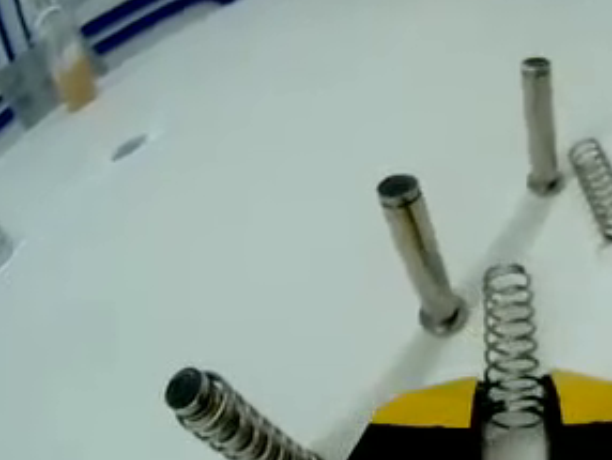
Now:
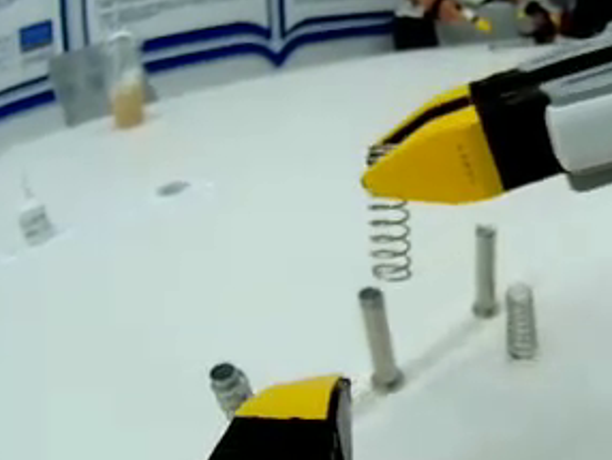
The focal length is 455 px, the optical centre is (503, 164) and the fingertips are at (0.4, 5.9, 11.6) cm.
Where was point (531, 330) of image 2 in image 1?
out of view
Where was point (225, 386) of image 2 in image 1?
[191, 412]
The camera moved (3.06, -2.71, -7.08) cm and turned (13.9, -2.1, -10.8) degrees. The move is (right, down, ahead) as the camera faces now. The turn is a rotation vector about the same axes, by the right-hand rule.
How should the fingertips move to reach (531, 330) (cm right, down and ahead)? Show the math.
Match in image 1: out of view, so can't triangulate
Depth ≈ 24.0 cm
Right of the camera ≈ 1.6 cm
Down from the camera ≈ 9.2 cm
From the fingertips = (right, down, depth) - fingertips = (1.6, 9.2, 24.0) - (0.4, 5.9, 11.6) = (1.2, 3.3, 12.4) cm
Between the fingers? no
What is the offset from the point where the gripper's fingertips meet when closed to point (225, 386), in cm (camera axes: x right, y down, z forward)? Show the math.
Match in image 1: (191, 412)
Lens distortion: too large to triangulate
Depth ≈ 12.8 cm
Right of the camera ≈ -10.1 cm
Down from the camera ≈ 8.1 cm
From the fingertips = (right, down, depth) - fingertips = (-10.1, 8.1, 12.8) - (0.4, 5.9, 11.6) = (-10.5, 2.2, 1.2) cm
Between the fingers? no
